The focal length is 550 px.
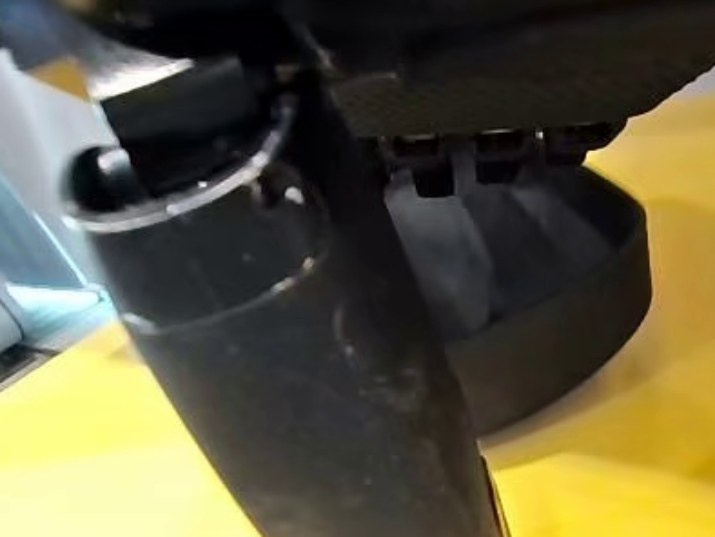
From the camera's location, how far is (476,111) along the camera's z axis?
0.070m

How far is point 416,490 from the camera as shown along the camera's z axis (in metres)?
0.067

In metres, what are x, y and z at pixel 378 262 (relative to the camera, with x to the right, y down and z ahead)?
(0.002, -0.001, 0.063)

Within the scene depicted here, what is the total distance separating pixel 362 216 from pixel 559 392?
5.19 inches

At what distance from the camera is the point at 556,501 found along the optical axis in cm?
14.5

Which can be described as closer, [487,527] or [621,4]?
[621,4]

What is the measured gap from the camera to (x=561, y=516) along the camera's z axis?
0.140m

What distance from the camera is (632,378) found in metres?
0.171

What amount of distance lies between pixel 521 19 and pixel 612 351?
14.5 cm

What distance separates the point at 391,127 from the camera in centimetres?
7.4

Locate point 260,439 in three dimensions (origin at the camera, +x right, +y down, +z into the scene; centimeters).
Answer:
(-1.1, 2.0, 6.3)

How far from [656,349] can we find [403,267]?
6.06 inches

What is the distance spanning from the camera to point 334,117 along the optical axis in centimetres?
6.2

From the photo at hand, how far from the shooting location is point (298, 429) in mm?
62

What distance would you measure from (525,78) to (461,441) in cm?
4.6

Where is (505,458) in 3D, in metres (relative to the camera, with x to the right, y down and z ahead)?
(0.046, 0.060, 0.162)

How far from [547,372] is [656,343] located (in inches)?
2.00

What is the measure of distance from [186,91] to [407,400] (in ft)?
0.130

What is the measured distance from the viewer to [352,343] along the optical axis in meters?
0.061
